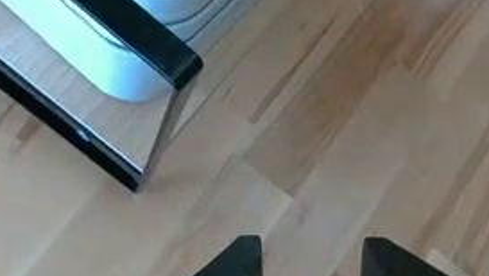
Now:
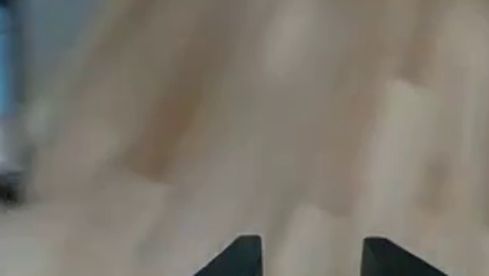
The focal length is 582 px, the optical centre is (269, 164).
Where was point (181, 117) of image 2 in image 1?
[327, 119]
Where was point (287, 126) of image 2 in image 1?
[440, 153]
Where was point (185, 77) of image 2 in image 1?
[341, 73]
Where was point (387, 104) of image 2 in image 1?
out of view
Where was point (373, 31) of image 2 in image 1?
out of view
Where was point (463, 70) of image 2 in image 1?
out of view
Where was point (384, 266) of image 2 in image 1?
on the gripper
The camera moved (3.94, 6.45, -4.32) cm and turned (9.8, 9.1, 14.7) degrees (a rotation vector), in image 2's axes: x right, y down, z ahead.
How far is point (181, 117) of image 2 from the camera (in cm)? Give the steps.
Same point in image 1: (327, 119)
Lens distortion: small
With the camera's turn undone = (327, 119) rotated by (-9.8, -9.1, -14.7) degrees = (235, 217)
Disparity in y = 217 - 117 = 100 px
Pixels from centre = 217 - 164 = 53 px
Depth = (focal length * move down - pixels from centre * move ahead) / disparity = (582 * 6.45 - 53 * (-4.32)) / 100 = (3753.9 - (-228.96)) / 100 = 3982.86 / 100 = 39.8 cm
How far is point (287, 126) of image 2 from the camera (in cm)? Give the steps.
Same point in image 1: (440, 153)
Lens distortion: small
With the camera's turn undone = (440, 153) rotated by (-9.8, -9.1, -14.7) degrees = (349, 221)
Disparity in y = 221 - 126 = 95 px
Pixels from centre = 221 - 164 = 57 px
Depth = (focal length * move down - pixels from centre * move ahead) / disparity = (582 * 6.45 - 57 * (-4.32)) / 95 = (3753.9 - (-246.24)) / 95 = 4000.14 / 95 = 42.1 cm
